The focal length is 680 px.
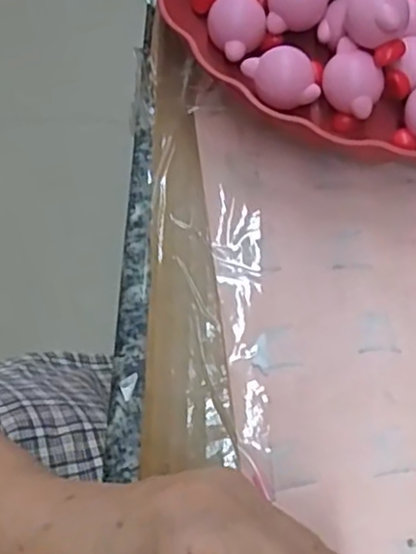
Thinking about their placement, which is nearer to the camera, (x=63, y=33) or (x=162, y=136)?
(x=162, y=136)

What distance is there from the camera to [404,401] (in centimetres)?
28.6

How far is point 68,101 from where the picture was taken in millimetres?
1822

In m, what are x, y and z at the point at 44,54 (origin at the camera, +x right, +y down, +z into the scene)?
(-0.408, -0.563, 1.737)

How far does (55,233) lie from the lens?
1433 mm

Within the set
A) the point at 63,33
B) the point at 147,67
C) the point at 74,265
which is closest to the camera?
the point at 147,67

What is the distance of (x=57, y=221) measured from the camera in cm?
142.5

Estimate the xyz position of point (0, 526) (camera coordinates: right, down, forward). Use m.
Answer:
(-0.068, 0.082, 0.234)

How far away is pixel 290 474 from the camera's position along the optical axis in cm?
27.6

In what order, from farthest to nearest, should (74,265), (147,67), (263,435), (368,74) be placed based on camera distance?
(74,265) → (147,67) → (368,74) → (263,435)

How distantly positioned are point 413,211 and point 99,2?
1560 millimetres

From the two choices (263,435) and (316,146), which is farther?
(316,146)

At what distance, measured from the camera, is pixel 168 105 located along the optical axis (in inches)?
13.43

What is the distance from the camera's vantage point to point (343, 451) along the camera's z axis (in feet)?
0.92

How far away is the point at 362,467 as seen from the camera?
0.28 metres

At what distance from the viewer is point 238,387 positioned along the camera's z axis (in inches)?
11.32

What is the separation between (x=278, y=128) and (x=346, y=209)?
0.05 metres

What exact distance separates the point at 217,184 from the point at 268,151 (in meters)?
0.03

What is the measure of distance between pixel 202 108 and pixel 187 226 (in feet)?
0.21

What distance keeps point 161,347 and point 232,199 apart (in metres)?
0.08

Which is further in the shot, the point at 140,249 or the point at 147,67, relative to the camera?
the point at 147,67

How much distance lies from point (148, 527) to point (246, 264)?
0.437 ft

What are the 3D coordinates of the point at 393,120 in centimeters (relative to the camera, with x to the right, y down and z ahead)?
(9.2, -7.8, 32.6)
